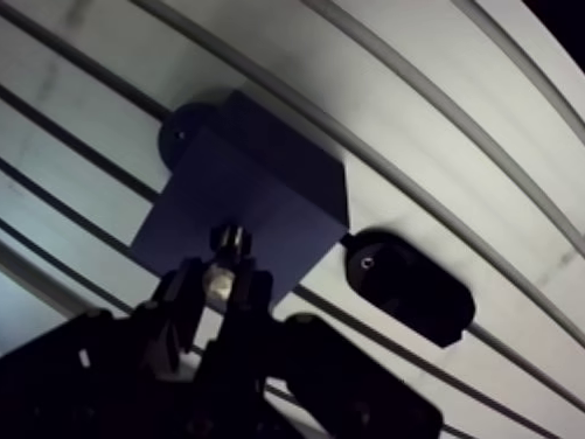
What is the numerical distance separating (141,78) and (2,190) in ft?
0.47

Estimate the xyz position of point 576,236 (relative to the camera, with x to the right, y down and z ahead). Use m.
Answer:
(0.197, 0.011, 0.266)

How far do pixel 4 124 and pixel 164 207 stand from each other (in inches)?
6.33

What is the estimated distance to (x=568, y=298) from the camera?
28.5 centimetres

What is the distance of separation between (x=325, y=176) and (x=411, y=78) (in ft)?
0.25

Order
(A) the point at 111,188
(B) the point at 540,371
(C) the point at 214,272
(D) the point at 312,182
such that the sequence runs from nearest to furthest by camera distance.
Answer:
(C) the point at 214,272
(D) the point at 312,182
(A) the point at 111,188
(B) the point at 540,371

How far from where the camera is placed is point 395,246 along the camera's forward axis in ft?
0.87

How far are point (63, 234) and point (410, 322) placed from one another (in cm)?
24.7

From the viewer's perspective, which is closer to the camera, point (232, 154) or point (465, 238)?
point (232, 154)

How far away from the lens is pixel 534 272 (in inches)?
10.85

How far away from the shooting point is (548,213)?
26.0 cm

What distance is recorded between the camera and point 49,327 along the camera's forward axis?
0.32m

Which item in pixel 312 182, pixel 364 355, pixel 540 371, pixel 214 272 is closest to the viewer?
pixel 364 355

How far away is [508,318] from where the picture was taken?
0.973 ft

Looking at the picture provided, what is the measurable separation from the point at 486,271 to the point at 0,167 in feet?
1.13

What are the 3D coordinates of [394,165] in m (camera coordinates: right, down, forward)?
(0.058, -0.031, 0.251)

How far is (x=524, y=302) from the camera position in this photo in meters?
0.29

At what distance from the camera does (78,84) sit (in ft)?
0.77

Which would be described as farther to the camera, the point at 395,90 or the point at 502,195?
the point at 502,195

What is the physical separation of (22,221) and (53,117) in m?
0.09

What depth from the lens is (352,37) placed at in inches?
8.60

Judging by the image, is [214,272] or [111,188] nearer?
[214,272]

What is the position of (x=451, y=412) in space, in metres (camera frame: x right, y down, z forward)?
(0.142, 0.172, 0.356)
